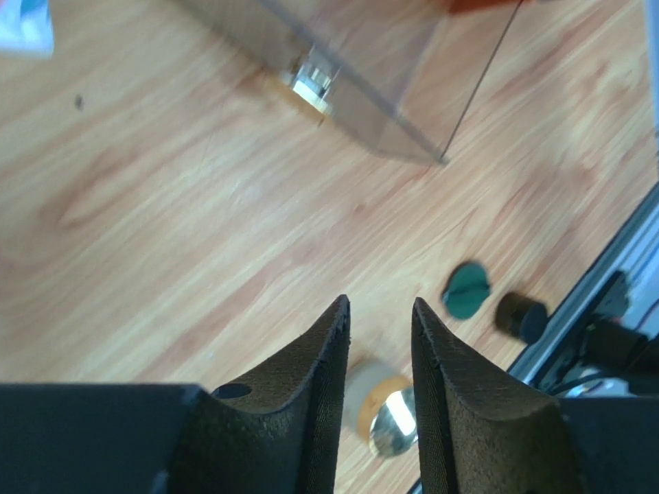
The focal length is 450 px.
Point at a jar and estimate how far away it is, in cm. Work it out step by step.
Location: (522, 315)
Opposite edges: (497, 305), (544, 329)
Size in pixels = √((544 - 497)² + (329 - 305)²) = 53 px
Real size ≈ 5.1 cm
Distance from the camera = focal length × real size / size in pixels = 450 × 5.1 / 53 = 43.3 cm
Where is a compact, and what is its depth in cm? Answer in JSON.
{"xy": [390, 412], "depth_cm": 30.5}
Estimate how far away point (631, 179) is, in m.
0.54
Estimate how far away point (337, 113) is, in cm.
27.2
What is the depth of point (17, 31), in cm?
16.0
